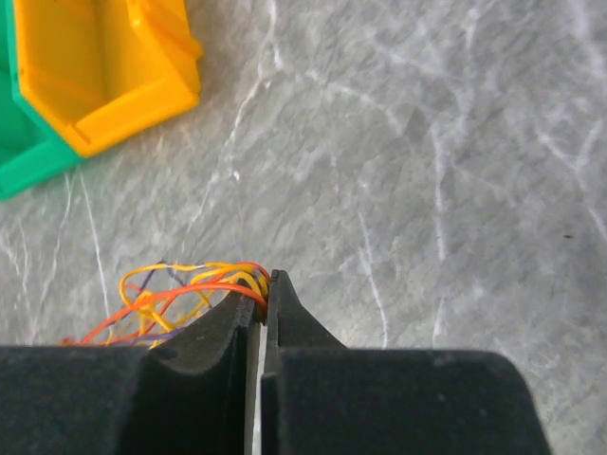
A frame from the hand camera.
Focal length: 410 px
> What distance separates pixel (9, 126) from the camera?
15.5 inches
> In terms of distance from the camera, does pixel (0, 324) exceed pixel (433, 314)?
yes
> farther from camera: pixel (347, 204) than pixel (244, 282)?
yes
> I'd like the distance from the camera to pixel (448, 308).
9.6 inches
